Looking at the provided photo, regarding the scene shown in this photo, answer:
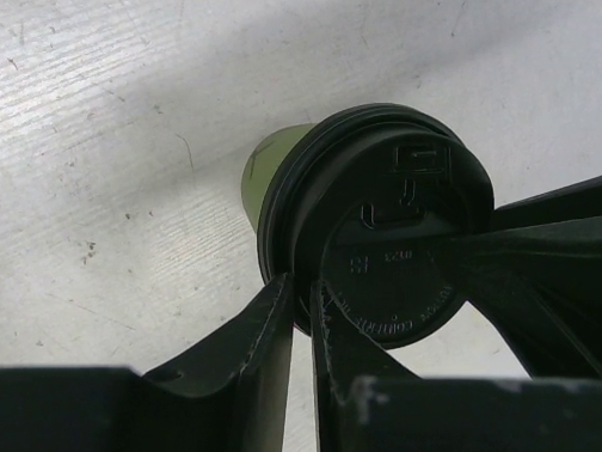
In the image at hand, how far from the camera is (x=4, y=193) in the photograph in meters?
0.226

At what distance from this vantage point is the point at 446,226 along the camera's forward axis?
0.164 m

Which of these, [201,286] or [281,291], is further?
[201,286]

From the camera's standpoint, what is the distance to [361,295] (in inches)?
6.34

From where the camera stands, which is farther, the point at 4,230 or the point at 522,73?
the point at 522,73

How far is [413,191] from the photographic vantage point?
0.155 m

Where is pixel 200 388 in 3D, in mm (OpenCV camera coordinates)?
(-14, 23, 66)

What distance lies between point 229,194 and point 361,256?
12.1cm

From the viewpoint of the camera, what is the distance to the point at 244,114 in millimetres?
252

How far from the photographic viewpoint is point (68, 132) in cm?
22.8

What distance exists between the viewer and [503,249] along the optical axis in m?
0.125

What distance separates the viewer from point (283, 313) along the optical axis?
0.407 ft

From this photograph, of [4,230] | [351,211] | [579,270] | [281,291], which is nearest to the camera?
[579,270]

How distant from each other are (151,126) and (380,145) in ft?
0.456

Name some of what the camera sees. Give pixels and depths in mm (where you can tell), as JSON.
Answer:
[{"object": "green cup wall", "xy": [265, 169]}, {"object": "lid", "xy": [395, 228], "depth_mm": 159}]

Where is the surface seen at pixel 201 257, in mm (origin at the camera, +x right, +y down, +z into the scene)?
(-56, 18, 265)

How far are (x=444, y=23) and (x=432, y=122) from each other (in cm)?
14.2

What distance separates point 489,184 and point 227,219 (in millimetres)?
147
